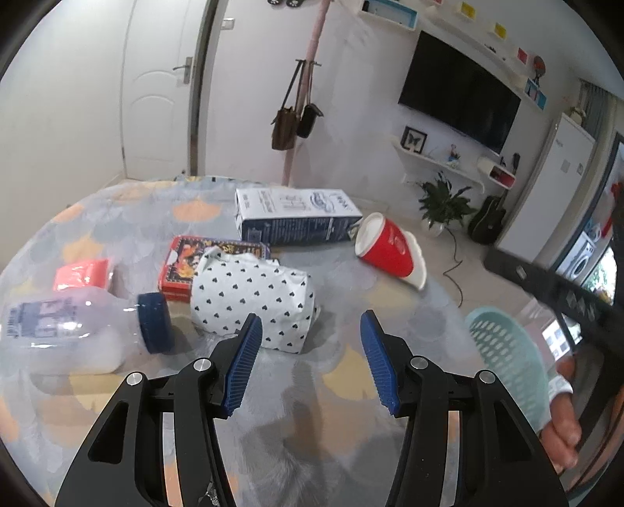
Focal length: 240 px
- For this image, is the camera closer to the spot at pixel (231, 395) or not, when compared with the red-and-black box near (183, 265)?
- Yes.
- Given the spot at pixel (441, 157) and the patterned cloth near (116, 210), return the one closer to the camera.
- The patterned cloth near (116, 210) is the nearer one.
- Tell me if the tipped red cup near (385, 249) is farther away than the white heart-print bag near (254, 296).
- Yes.
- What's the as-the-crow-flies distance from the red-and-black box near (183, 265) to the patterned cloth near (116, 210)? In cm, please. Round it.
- Close to 15 cm.
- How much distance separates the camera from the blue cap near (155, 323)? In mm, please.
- It's about 114 mm away.
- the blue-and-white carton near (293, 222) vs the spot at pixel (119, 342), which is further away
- That would be the blue-and-white carton near (293, 222).
